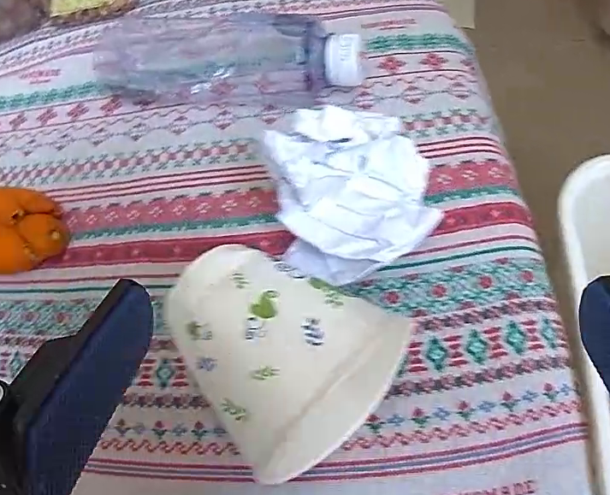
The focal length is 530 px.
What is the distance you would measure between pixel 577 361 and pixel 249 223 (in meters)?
0.178

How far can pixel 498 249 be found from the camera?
0.246m

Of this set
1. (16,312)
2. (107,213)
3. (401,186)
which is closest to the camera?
(401,186)

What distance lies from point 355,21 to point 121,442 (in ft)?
1.030

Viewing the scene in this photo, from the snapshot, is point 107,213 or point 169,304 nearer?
point 169,304

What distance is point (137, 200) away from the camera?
300 millimetres

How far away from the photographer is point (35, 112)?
14.24 inches

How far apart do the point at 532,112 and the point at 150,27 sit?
0.517 meters

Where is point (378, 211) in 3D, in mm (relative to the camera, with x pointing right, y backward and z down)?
(32, -230, -16)

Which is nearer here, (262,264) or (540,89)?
(262,264)

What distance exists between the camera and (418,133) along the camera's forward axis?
29.3cm

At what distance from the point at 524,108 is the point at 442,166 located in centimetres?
44.6

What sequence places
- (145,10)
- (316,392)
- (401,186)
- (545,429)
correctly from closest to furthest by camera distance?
(316,392)
(545,429)
(401,186)
(145,10)

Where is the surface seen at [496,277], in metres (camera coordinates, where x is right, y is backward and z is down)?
(0.089, -0.238, 0.016)

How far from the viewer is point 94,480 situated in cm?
21.5

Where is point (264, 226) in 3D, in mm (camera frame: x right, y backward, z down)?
(-21, -277, -10)

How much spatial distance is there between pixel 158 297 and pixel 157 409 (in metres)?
0.060

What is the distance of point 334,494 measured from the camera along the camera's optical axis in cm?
20.0

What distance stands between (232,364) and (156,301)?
0.089 m

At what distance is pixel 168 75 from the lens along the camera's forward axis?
0.316m

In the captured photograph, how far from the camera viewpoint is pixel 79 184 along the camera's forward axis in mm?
315

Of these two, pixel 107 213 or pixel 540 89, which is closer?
pixel 107 213

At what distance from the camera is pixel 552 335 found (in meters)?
0.222
